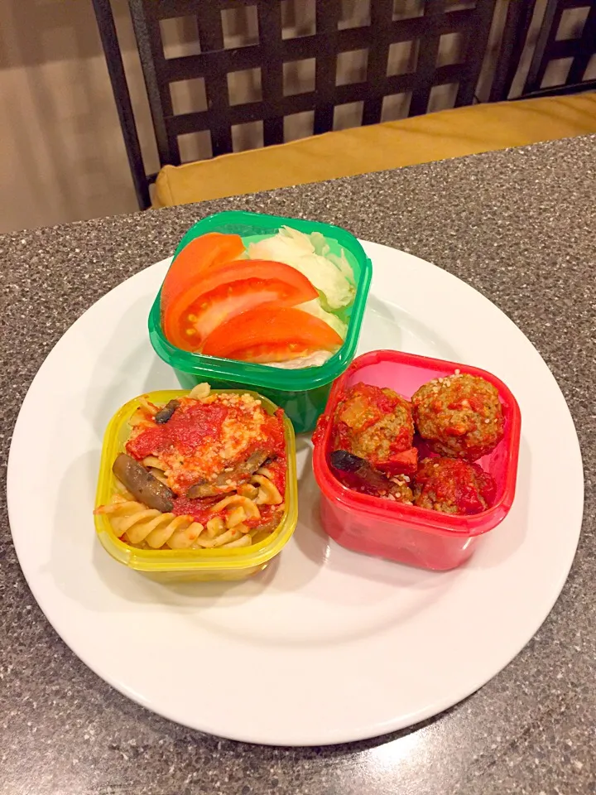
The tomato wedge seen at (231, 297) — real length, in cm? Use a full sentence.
The maximum extent of the tomato wedge seen at (231, 297) is roughly 6.8 centimetres.
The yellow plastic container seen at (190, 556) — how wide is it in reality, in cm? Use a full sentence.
The real width of the yellow plastic container seen at (190, 556) is roughly 8.9 centimetres.
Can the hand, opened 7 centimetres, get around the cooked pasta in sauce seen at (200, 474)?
No.
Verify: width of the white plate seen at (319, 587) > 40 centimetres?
No.
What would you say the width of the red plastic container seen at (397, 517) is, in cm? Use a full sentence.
From the image, the width of the red plastic container seen at (397, 517) is estimated at 9.2 centimetres.
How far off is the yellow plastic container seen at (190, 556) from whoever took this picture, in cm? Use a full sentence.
From where the picture was taken, the yellow plastic container seen at (190, 556) is about 38.3 centimetres away.
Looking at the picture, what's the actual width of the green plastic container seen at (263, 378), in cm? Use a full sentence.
Width-wise, the green plastic container seen at (263, 378) comes in at 9.7 centimetres.
